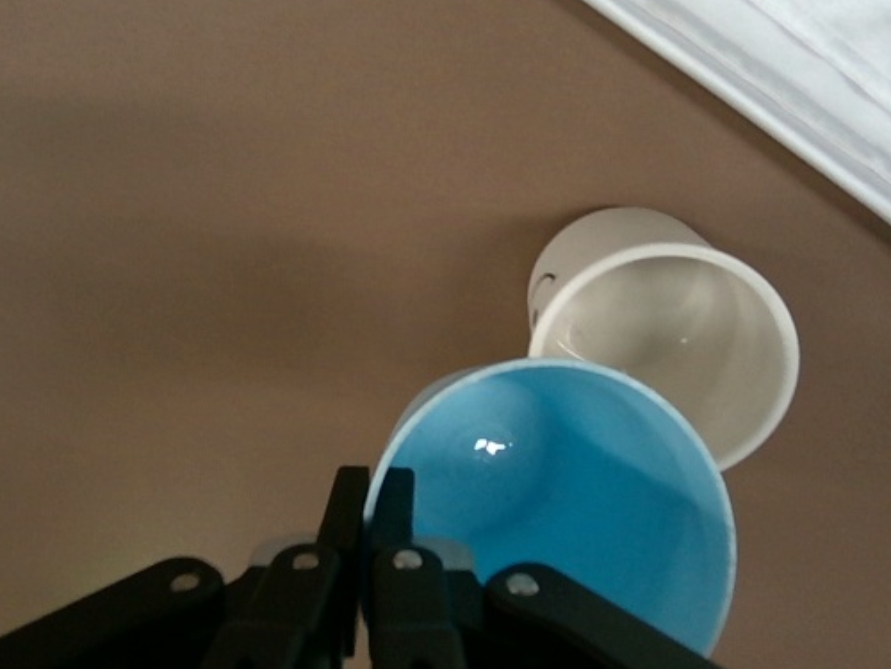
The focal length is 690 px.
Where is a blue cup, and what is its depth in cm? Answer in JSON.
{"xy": [560, 464], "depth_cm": 20.8}
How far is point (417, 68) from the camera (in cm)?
30.8
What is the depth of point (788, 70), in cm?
28.8
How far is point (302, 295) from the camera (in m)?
0.345
